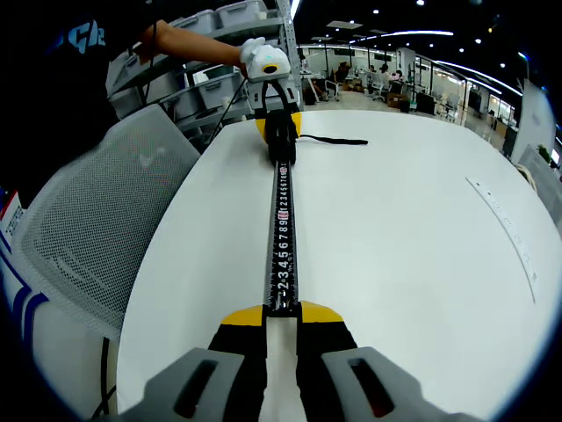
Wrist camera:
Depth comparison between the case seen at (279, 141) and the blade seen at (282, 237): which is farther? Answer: case
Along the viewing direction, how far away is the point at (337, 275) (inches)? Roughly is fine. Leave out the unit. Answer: 6
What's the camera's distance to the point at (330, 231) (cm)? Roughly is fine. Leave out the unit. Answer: 19
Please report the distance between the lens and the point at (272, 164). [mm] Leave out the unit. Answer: 312
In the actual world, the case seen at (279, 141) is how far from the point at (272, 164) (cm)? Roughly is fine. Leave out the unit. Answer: 5
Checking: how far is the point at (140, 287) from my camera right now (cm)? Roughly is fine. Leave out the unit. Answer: 16
